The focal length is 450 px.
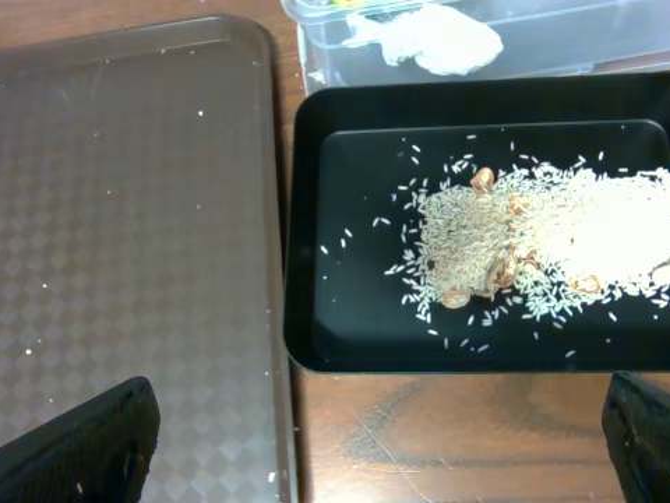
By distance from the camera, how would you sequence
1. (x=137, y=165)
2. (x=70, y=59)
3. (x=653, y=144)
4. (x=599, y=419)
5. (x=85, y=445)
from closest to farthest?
1. (x=85, y=445)
2. (x=599, y=419)
3. (x=653, y=144)
4. (x=137, y=165)
5. (x=70, y=59)

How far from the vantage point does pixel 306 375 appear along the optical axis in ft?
0.967

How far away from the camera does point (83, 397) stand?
0.312 m

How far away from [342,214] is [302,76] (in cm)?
12.3

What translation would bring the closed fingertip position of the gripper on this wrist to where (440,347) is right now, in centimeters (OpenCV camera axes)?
(6.0, 2.6, 18.9)

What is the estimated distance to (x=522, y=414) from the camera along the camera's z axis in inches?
10.53

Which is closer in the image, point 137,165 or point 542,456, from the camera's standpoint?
point 542,456

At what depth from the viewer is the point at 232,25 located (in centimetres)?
37.4

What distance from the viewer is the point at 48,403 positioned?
31.5 cm

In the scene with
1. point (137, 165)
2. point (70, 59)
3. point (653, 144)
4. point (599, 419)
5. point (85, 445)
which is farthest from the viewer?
point (70, 59)

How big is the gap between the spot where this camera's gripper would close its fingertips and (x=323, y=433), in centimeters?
20.5

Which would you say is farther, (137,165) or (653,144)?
(137,165)

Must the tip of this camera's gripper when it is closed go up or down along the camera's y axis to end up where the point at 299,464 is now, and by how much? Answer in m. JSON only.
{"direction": "down", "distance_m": 0.096}

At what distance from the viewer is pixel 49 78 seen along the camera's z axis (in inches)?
15.54

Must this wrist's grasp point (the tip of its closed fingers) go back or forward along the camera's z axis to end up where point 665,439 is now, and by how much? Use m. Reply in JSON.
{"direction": "back", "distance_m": 0.027}

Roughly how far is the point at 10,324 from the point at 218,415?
0.549 feet

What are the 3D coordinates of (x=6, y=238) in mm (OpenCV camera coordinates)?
(-244, -10, 356)

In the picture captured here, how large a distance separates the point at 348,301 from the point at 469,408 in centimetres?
10.2

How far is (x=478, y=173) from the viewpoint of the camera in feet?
1.013

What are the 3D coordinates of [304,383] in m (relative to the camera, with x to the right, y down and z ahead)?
(-0.018, 0.085, 0.293)

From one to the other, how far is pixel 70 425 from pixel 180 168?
0.294 meters

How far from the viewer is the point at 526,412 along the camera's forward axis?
0.267 metres

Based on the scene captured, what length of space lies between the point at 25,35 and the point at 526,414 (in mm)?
506

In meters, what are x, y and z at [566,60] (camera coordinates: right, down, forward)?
(0.163, -0.134, 0.305)

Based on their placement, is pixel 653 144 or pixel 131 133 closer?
pixel 653 144

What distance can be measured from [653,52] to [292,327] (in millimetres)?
325

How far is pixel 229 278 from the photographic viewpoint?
0.319 meters
